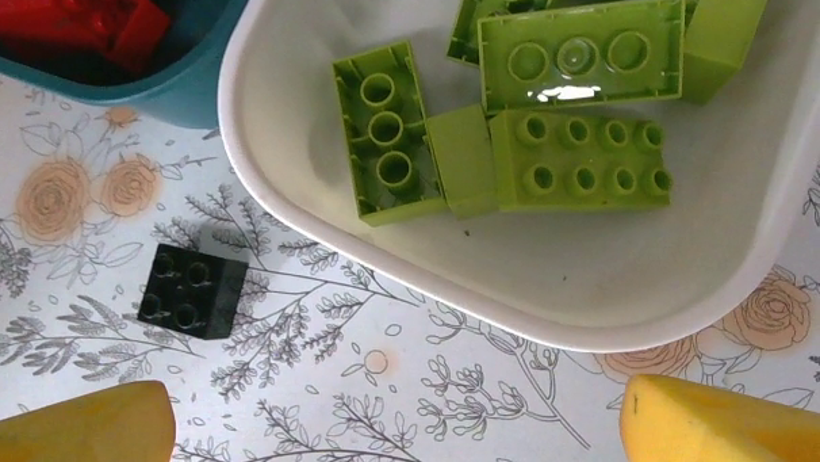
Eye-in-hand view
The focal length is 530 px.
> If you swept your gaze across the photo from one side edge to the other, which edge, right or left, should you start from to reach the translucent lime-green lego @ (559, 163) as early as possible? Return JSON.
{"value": "right"}
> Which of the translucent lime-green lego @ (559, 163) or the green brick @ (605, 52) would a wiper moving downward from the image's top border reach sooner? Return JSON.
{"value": "the green brick"}
